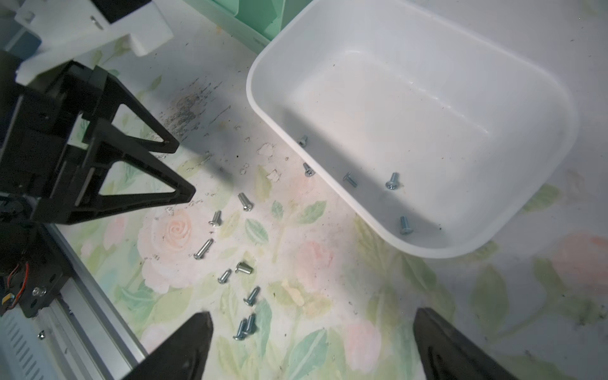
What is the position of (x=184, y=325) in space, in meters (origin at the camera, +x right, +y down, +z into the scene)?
(-0.047, 0.047, 0.083)

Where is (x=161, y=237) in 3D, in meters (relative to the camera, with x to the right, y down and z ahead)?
(-0.182, 0.050, 0.271)

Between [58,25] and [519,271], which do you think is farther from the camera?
[519,271]

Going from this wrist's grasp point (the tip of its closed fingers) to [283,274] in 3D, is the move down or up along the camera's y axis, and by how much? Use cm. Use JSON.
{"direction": "down", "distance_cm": 2.7}

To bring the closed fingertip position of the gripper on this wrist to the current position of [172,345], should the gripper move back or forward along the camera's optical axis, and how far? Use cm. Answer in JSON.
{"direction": "back", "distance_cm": 2.3}

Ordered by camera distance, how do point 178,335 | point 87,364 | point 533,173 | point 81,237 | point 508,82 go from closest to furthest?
point 178,335
point 533,173
point 508,82
point 87,364
point 81,237

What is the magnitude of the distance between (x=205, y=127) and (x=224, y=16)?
146 mm

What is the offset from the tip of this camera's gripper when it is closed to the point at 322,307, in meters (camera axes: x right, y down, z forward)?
(0.016, 0.051, 0.113)

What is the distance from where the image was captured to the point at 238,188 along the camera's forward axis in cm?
26.4

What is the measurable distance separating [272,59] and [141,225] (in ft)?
0.84

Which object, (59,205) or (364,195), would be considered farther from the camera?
(364,195)

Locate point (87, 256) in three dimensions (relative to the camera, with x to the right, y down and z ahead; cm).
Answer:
(-29.7, 7.7, 29.1)

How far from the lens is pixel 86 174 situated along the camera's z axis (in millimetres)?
129

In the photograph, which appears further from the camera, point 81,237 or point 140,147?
point 81,237

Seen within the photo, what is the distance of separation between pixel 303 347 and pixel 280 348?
23mm

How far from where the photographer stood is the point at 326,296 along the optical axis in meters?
0.21

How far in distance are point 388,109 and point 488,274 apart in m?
0.18

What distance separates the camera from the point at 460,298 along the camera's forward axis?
7.31 inches

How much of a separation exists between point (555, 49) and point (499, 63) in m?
0.12

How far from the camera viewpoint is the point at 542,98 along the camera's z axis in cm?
15.8

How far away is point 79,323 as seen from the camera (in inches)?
10.52

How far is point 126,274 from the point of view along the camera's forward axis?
270 mm

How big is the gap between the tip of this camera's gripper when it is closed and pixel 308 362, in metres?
0.14

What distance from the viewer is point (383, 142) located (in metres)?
0.23

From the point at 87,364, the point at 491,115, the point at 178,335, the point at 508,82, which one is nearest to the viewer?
the point at 178,335

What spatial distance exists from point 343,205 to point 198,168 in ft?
0.65

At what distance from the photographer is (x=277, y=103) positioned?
0.921 ft
